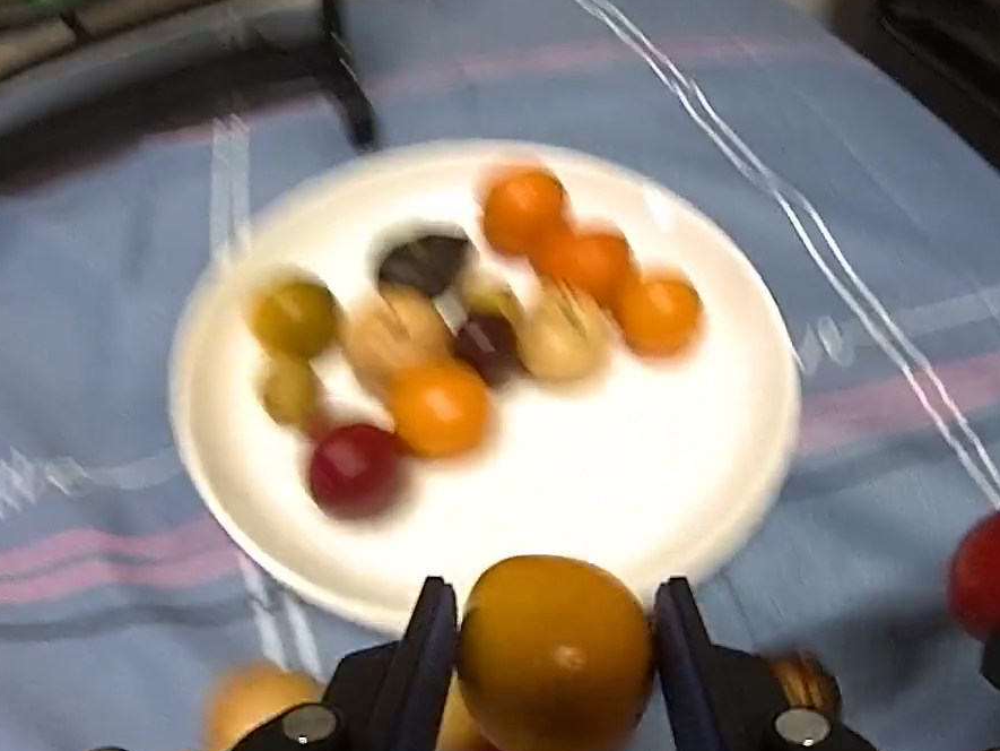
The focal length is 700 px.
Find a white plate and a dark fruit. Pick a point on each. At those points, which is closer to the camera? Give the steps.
White plate: at (643, 472), depth ≈ 27.2 cm
Dark fruit: at (355, 467), depth ≈ 22.6 cm
Depths: 22.6 < 27.2
Answer: dark fruit
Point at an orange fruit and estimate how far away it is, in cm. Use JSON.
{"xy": [555, 646], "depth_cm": 10.6}
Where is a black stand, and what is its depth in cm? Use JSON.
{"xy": [272, 63], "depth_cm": 39.9}
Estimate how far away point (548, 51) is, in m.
0.465
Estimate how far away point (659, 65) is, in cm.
45.7
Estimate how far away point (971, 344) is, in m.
0.324
